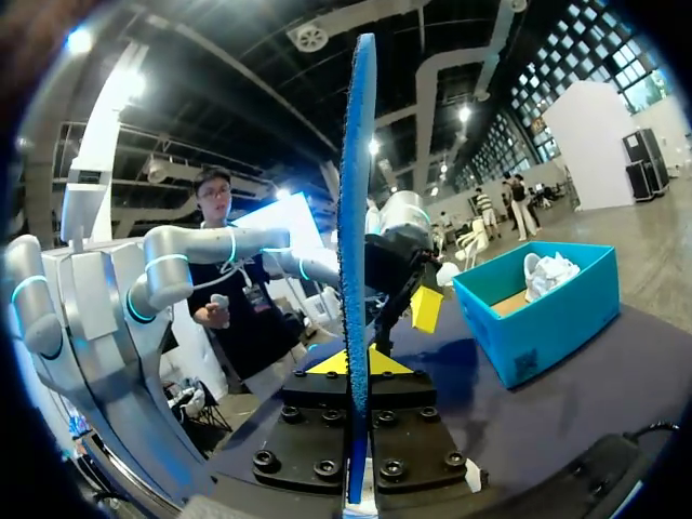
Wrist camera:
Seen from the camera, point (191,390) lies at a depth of 1.44 metres.
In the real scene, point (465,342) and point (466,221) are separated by 6.48 metres, point to point.
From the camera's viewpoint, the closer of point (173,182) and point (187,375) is point (187,375).
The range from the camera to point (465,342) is 0.51 metres.
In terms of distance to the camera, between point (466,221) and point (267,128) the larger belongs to point (466,221).
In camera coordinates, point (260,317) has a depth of 0.92 metres.
